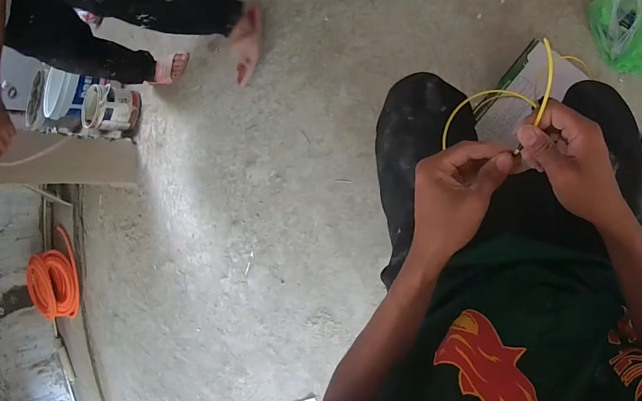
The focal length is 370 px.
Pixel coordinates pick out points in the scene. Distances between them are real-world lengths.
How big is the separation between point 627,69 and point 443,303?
0.656 m

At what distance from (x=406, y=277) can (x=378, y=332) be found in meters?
0.069

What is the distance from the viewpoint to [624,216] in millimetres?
237

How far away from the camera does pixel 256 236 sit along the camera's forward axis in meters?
1.032

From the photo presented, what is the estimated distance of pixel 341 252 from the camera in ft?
2.945

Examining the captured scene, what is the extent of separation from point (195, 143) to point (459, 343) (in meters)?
1.043

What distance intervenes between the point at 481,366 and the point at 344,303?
61.2 cm

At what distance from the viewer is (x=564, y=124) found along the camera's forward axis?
0.837ft

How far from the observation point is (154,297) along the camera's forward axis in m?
1.286

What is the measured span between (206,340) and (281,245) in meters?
0.478

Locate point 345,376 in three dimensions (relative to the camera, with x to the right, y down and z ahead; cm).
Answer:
(2.0, 18.4, 36.2)

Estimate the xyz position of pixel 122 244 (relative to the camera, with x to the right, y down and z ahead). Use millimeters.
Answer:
(-828, 156, 1373)

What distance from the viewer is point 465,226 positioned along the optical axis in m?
0.300

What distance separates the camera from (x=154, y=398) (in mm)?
1371

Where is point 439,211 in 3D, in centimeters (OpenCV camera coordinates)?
(10.0, 0.9, 30.5)

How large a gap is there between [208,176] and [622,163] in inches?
41.38

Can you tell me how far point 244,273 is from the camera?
1.054 m

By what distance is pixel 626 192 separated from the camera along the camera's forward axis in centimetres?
37.4
